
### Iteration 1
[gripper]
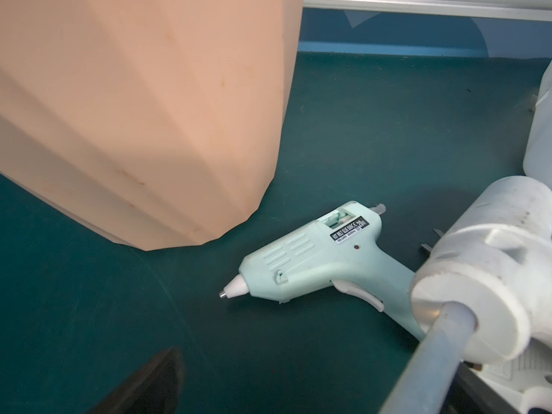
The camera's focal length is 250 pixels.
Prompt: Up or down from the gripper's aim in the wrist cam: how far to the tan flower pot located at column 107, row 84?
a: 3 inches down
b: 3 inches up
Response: b


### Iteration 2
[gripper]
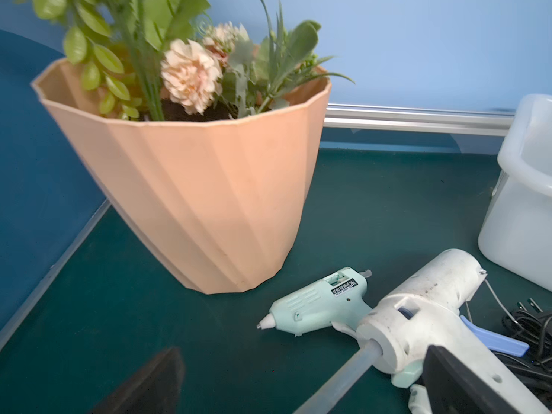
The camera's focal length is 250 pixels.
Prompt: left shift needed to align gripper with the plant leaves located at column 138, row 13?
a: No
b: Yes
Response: b

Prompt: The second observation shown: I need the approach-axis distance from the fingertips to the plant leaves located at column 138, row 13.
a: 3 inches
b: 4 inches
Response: b

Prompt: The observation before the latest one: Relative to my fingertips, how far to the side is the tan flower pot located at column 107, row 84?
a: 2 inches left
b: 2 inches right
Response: a

